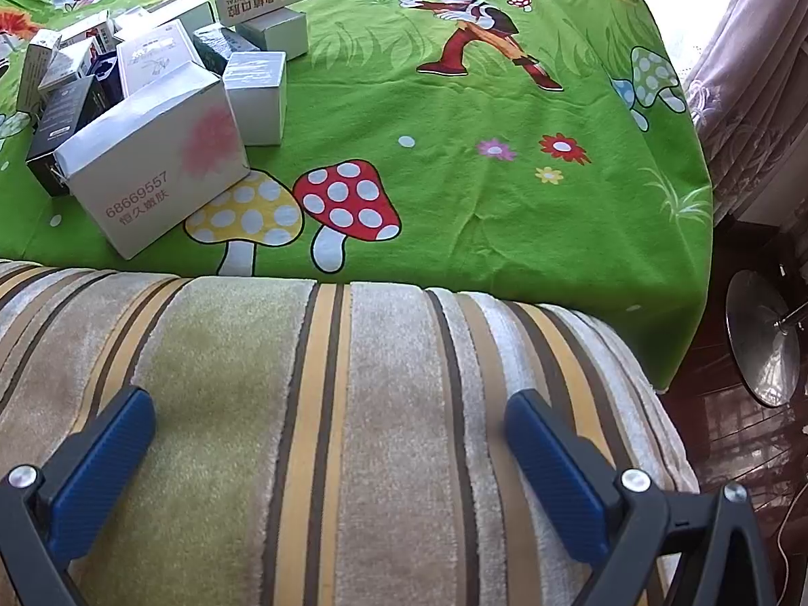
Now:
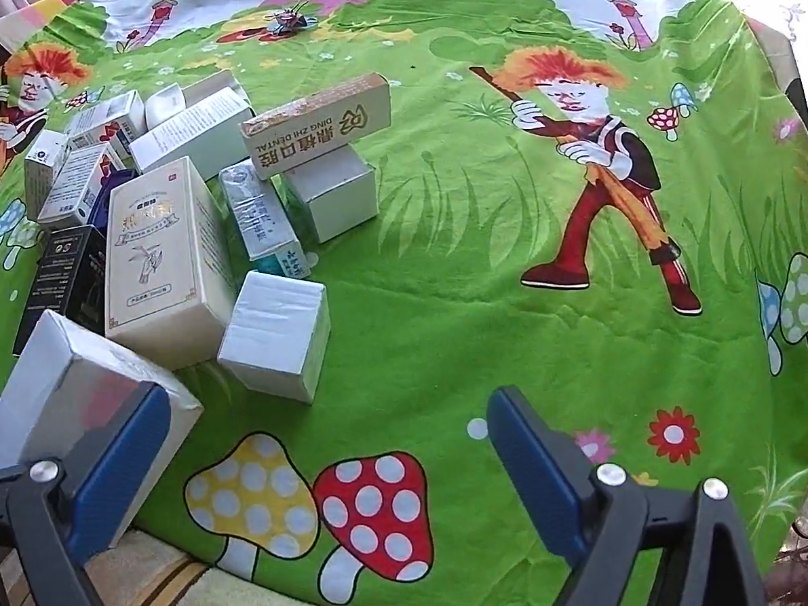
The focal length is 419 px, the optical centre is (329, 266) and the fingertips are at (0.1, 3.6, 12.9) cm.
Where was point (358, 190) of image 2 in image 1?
[296, 26]
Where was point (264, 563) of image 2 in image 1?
[262, 254]
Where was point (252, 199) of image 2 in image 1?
[222, 38]
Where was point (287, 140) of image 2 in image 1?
out of view
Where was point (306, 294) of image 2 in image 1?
[276, 55]
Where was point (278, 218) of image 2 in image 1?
[243, 42]
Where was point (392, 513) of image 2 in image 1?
[358, 196]
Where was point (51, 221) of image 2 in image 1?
[53, 84]
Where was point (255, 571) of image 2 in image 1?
[254, 263]
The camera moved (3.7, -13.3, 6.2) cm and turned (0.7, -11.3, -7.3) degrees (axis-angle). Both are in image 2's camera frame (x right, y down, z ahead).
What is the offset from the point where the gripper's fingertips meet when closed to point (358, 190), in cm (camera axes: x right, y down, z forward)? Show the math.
Same point in image 1: (296, 26)
Lens distortion: too large to triangulate
Depth: about 21.1 cm
Right of the camera = (x - centre x) * depth / focal length = (358 - 329) * 21.1 / 419 = 1.5 cm
Down from the camera = (y - centre y) * depth / focal length = (190 - 266) * 21.1 / 419 = -3.8 cm
From the fingertips = (right, down, depth) - fingertips = (1.5, -3.8, 21.1) - (0.1, 3.6, 12.9) = (1.4, -7.4, 8.2) cm
If I closed now, would that point be between the fingertips? no
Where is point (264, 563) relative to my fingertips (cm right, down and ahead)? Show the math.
Same point in image 1: (262, 254)
Lens distortion: too large to triangulate
Depth: about 14.6 cm
Right of the camera: about -2.8 cm
Down from the camera: about 12.8 cm
From the fingertips = (right, down, depth) - fingertips = (-2.8, 12.8, 14.6) - (0.1, 3.6, 12.9) = (-2.9, 9.2, 1.7) cm
If I closed now, would that point be between the fingertips? no
